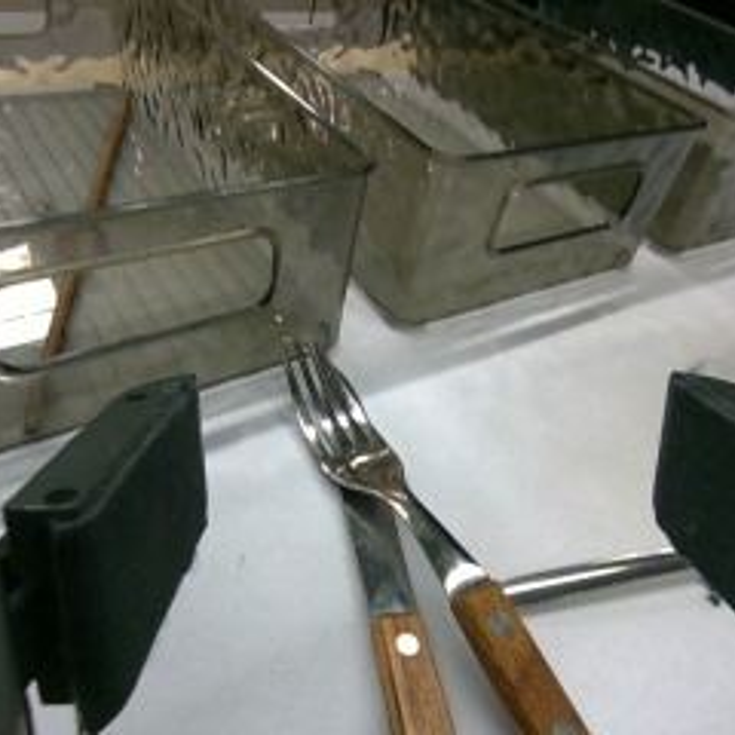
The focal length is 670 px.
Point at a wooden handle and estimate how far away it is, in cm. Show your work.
Location: (494, 629)
Edge pixels: (490, 681), (540, 651)
Apparent span = sqrt((540 - 490)^2 + (681 - 651)^2) = 58 px
Real span: about 1.4 cm
Depth = focal length * real span / apparent span = 670 * 1.4 / 58 = 16.2 cm
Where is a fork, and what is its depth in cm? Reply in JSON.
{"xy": [353, 454], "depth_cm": 21.5}
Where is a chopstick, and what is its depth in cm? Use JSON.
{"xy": [114, 133], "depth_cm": 33.4}
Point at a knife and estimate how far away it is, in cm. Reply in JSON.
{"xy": [399, 638], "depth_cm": 16.7}
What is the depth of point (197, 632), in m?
0.169
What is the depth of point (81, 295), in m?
0.250
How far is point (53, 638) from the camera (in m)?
0.067
